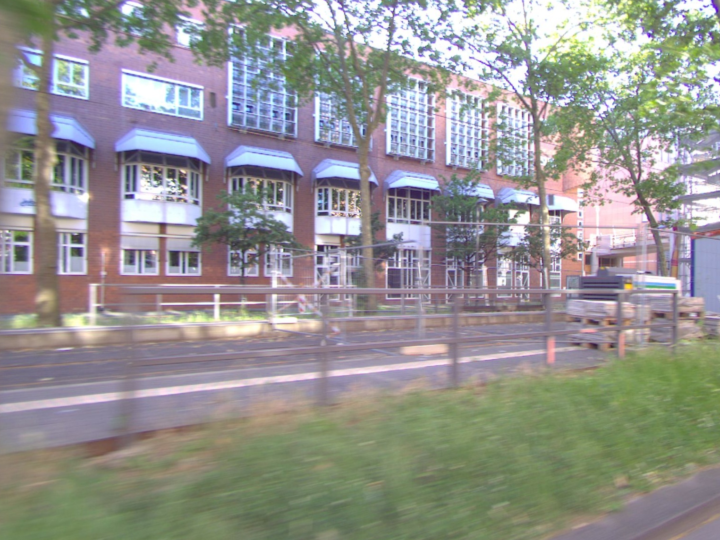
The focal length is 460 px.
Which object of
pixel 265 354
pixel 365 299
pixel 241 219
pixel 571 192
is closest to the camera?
pixel 265 354

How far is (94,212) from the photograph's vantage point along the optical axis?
25.3 metres

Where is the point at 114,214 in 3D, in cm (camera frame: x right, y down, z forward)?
(-1288, -284, 2574)

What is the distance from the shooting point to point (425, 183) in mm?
33099

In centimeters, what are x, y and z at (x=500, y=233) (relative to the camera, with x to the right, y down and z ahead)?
(1196, -294, 3866)

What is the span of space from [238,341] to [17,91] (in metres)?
8.30

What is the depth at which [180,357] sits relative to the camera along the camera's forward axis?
8353mm

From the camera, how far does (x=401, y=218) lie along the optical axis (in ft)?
113

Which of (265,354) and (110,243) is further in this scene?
(110,243)

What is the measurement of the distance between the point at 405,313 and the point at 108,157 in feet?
64.0

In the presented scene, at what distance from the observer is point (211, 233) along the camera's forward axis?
2391 cm

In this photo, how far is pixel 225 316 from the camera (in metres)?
13.6

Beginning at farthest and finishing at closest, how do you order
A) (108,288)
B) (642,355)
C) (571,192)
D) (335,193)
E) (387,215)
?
1. (571,192)
2. (335,193)
3. (387,215)
4. (108,288)
5. (642,355)

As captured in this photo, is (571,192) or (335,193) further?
(571,192)

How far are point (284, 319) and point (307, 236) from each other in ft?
60.9

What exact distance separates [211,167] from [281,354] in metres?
21.8

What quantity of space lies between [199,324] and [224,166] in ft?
61.0

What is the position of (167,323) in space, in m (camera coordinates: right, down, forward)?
(-4.50, 1.21, 11.33)

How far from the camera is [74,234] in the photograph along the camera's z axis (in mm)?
29783

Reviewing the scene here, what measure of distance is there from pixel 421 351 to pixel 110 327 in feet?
25.1

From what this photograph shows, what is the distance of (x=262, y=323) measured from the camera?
12.4m

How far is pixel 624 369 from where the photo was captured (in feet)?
17.1

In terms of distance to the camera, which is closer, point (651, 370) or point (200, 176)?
point (651, 370)
